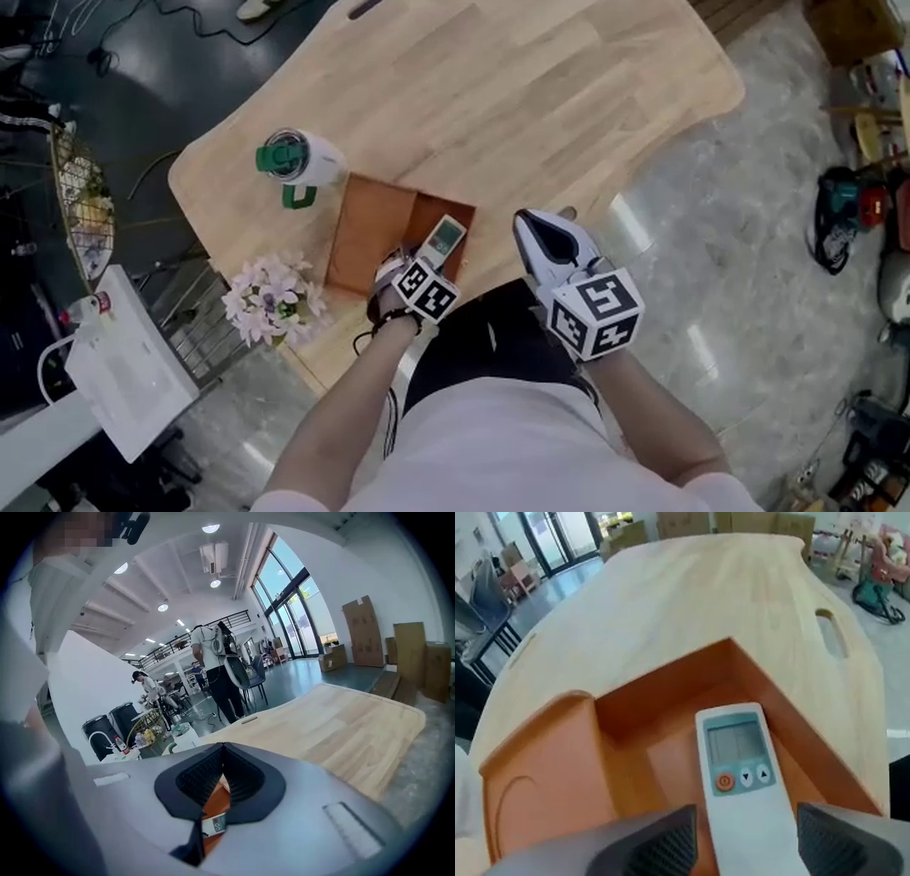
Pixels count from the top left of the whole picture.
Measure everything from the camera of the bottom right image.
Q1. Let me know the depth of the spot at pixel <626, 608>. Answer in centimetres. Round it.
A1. 37 cm.

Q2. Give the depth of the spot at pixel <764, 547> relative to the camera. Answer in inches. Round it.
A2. 18 in.

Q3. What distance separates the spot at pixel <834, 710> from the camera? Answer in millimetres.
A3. 143 mm.

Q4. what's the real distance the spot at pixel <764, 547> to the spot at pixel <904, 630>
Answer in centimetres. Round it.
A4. 176 cm.

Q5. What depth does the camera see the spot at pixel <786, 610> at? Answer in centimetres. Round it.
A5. 25 cm.

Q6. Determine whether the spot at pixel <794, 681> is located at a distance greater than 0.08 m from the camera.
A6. Yep.

